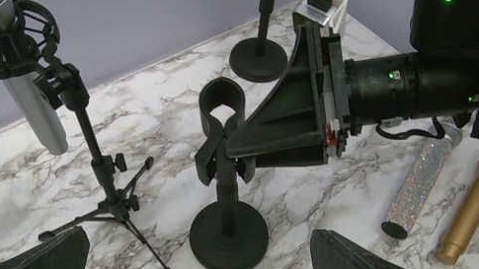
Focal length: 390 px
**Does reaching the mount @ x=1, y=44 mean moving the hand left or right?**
left

